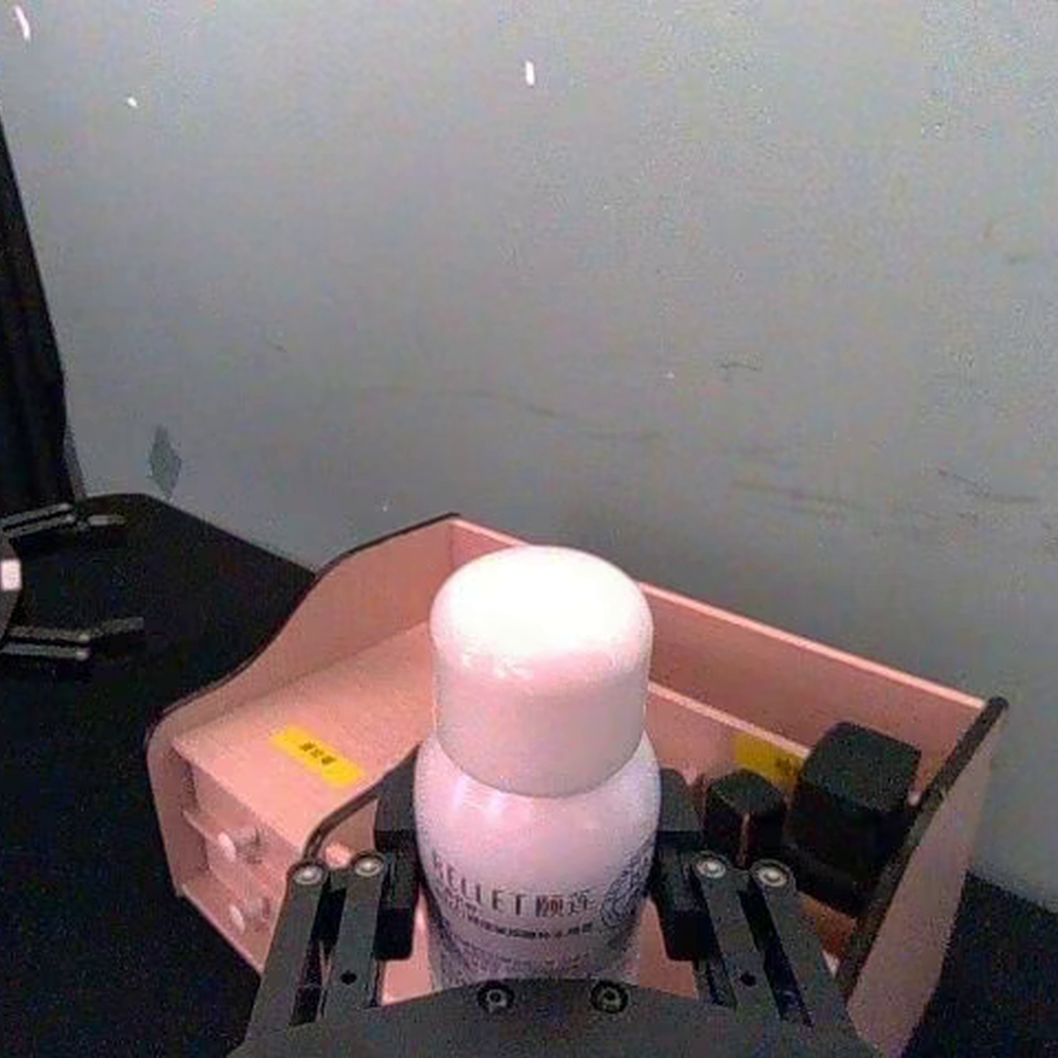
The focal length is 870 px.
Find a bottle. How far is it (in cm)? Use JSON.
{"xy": [534, 770], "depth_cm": 12.1}
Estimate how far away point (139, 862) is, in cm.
42.3
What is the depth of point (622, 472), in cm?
49.8
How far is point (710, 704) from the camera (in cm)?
38.2
